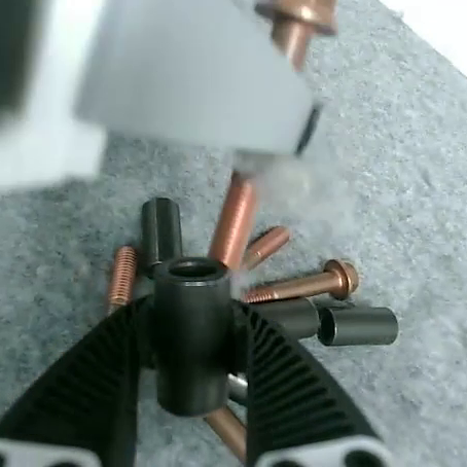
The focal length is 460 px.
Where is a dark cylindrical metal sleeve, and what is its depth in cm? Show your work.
Position in the image: (345, 325)
Edges: (320, 327), (398, 327)
Apparent span = 398 - 320 = 78 px
Real span ≈ 3.6 cm
Distance from the camera = focal length × real span / apparent span = 460 × 3.6 / 78 = 21.2 cm
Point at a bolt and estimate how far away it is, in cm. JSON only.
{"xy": [337, 281], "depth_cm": 21.9}
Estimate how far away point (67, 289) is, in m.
0.185
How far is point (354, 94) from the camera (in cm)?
34.5
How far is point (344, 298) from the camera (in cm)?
22.0
